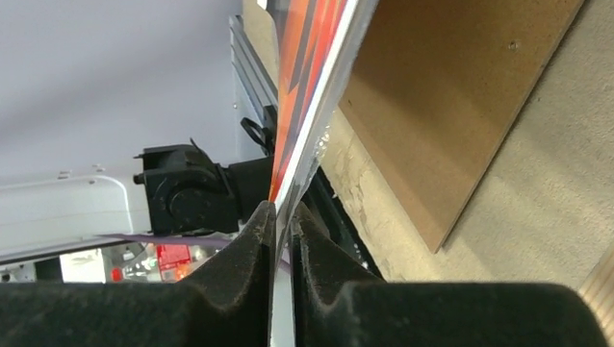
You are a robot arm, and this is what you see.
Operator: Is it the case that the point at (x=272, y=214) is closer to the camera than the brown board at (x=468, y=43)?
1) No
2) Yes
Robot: 2
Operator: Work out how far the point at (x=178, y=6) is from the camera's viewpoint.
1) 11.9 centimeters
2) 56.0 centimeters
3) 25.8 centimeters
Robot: 2
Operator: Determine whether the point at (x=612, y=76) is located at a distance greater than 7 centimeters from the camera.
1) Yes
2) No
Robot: 1
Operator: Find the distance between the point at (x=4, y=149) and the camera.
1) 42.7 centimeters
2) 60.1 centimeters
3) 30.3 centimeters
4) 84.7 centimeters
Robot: 2
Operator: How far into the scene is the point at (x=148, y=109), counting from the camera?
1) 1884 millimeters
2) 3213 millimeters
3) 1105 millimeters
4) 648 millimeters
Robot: 4
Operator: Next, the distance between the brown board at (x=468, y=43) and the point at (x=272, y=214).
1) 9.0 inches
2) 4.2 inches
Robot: 2
